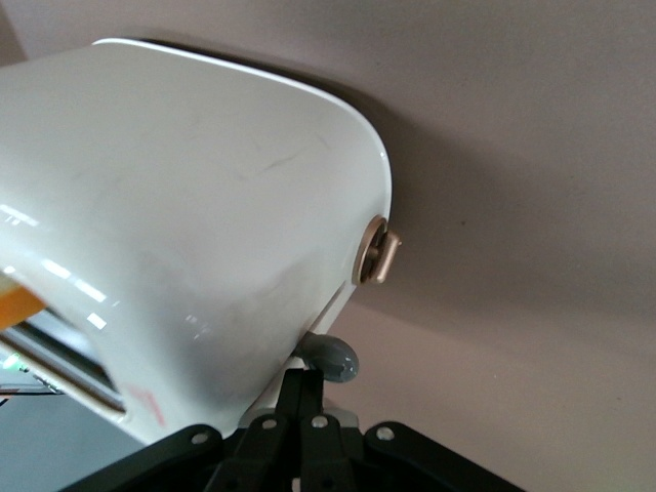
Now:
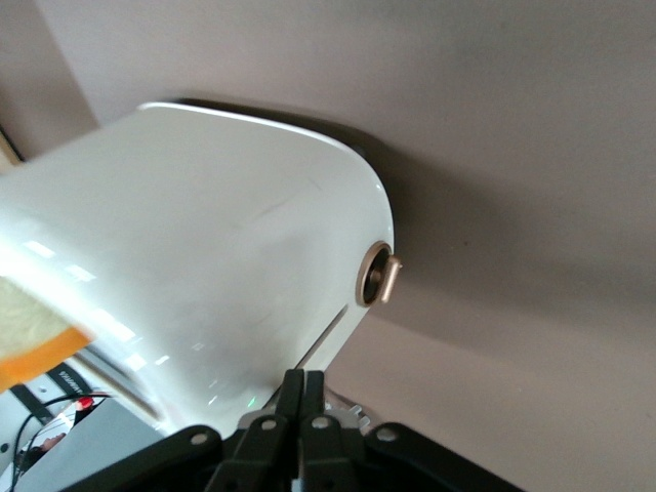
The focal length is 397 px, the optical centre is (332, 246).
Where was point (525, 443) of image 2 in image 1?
[491, 430]
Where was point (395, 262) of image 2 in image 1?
[394, 239]
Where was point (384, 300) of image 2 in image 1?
[380, 280]
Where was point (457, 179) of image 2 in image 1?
[467, 153]
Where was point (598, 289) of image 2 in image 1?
[595, 274]
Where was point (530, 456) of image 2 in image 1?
[494, 443]
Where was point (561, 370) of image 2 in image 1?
[541, 357]
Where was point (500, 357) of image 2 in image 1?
[481, 343]
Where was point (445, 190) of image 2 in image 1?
[451, 163]
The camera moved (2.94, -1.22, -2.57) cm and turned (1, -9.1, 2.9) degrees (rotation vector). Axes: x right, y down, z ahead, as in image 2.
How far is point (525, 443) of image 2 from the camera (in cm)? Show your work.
In image 1: (491, 430)
Lens distortion: small
Corrected for the turn = (491, 430) rotated by (-1, 9.1, -2.9) degrees = (582, 444)
Disparity in x = 582 − 525 = 57 px
Pixels from centre = 582 − 332 = 250 px
Depth = (focal length × move right − pixels from centre × move ahead) ÷ disparity = (397 × 2.94 − 250 × (-2.57)) ÷ 57 = (1167.18 − (-642.5)) ÷ 57 = 1809.68 ÷ 57 = 31.7 cm
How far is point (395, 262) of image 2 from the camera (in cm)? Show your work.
In image 1: (394, 239)
Lens distortion: small
Corrected for the turn = (394, 239) rotated by (-1, 9.1, -2.9) degrees = (460, 241)
Disparity in x = 460 − 395 = 65 px
Pixels from centre = 460 − 332 = 128 px
Depth = (focal length × move right − pixels from centre × move ahead) ÷ disparity = (397 × 2.94 − 128 × (-2.57)) ÷ 65 = (1167.18 − (-328.96)) ÷ 65 = 1496.14 ÷ 65 = 23.0 cm
